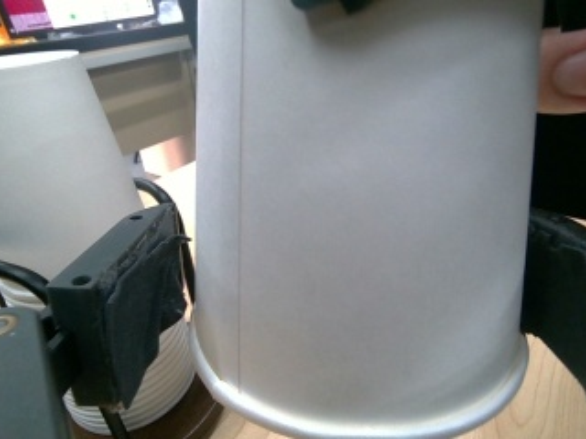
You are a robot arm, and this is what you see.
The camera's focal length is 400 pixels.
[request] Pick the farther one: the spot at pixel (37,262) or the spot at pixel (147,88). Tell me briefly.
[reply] Probably the spot at pixel (147,88).
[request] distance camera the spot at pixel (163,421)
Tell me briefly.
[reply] 221mm, roughly.
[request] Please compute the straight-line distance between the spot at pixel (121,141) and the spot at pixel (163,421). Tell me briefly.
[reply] Close to 1566mm.
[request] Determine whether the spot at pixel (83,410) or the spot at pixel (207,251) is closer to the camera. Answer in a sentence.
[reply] The spot at pixel (207,251) is nearer.
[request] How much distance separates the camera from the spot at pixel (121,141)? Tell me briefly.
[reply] 1599mm, roughly.
